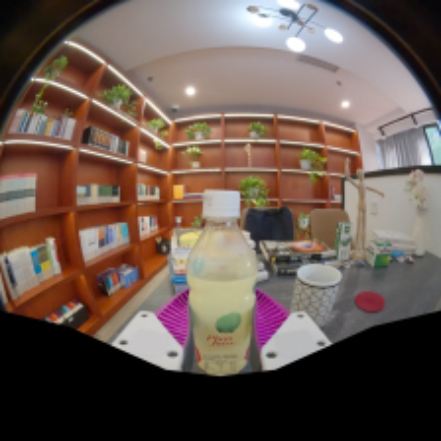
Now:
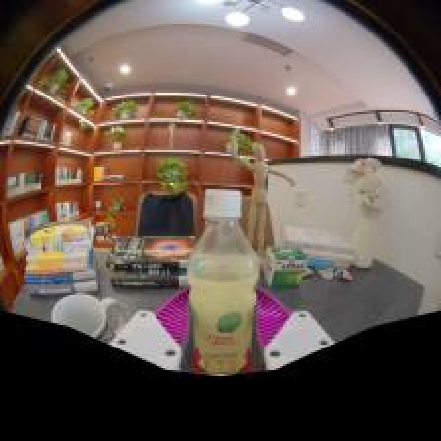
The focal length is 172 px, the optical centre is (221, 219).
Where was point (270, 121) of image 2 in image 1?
[333, 135]
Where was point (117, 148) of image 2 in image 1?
[195, 168]
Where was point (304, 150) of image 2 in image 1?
[365, 161]
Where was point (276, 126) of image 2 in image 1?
[338, 140]
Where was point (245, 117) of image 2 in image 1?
[310, 133]
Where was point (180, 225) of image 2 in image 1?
[283, 236]
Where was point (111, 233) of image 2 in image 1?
hidden
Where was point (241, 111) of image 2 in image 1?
[306, 128]
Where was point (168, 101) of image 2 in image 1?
[238, 122]
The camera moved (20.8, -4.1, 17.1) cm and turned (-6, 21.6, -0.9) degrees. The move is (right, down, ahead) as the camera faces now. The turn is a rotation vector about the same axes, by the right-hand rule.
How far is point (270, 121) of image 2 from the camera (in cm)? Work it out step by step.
Same point in image 1: (333, 135)
Lens distortion: too large to triangulate
Estimated depth ≈ 243.6 cm
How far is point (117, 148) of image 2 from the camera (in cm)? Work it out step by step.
Same point in image 1: (195, 168)
Lens distortion: too large to triangulate
Estimated depth ≈ 189.6 cm
